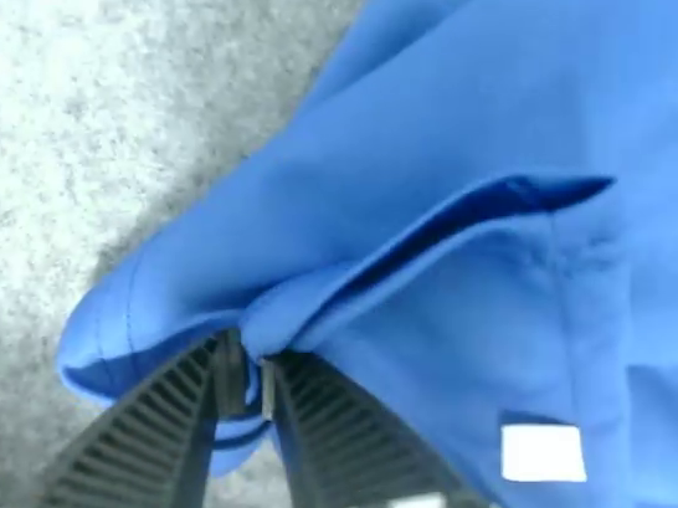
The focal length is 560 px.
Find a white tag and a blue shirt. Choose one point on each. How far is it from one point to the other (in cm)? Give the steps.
White tag: pixel (542, 452), depth ≈ 14.2 cm
Blue shirt: pixel (442, 205), depth ≈ 12.4 cm
Gap in the image plane ≈ 6.8 cm
Depth gap = 14.2 - 12.4 = 1.8 cm
Total distance = sqrt(gap in the image plane^2 + depth gap^2) = sqrt(6.8^2 + 1.8^2) = 7.0 cm
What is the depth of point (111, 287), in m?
0.13
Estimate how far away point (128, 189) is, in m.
0.13
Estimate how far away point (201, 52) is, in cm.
12.5
